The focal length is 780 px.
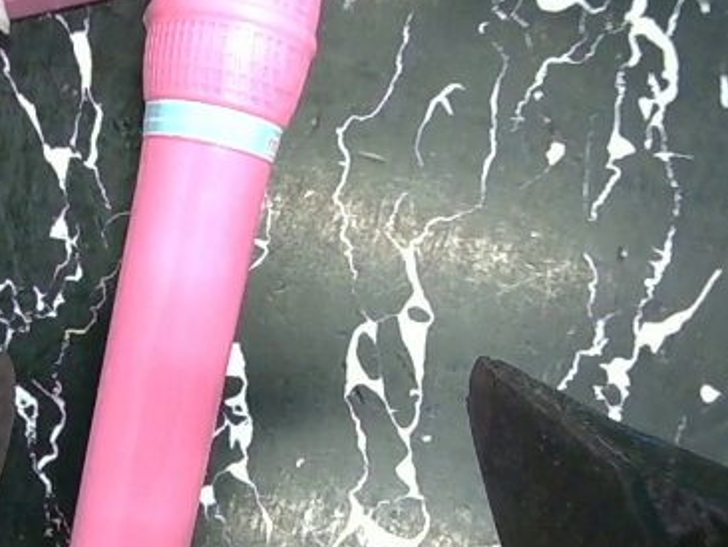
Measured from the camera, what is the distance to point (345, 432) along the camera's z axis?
0.236 metres

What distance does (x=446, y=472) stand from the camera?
0.243 m

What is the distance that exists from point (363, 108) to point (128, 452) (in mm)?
122

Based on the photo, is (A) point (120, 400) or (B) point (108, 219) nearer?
(A) point (120, 400)

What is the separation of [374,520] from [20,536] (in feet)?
0.346

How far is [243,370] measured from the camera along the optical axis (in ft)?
0.754

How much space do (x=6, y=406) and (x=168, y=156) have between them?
79mm

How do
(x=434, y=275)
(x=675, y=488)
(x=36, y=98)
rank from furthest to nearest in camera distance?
(x=434, y=275)
(x=36, y=98)
(x=675, y=488)

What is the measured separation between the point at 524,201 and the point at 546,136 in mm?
22

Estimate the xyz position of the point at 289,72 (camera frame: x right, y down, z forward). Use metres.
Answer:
(-0.019, -0.051, 0.199)

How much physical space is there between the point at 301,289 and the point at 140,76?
79 mm

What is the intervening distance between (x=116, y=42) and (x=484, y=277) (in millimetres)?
131

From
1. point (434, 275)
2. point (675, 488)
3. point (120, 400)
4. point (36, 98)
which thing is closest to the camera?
point (675, 488)

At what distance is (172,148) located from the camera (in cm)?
19.1

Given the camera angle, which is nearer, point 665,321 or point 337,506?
point 337,506

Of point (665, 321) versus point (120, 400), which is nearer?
point (120, 400)

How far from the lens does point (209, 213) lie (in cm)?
19.5

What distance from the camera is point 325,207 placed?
236 millimetres

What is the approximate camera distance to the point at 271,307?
23.2cm

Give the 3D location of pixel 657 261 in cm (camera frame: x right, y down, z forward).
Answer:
(9.1, -0.4, 25.9)

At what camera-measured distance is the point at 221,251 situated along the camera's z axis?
19.9 cm

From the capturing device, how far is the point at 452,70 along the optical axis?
0.803 ft

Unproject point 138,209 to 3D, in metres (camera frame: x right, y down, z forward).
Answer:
(-0.058, -0.016, 0.195)
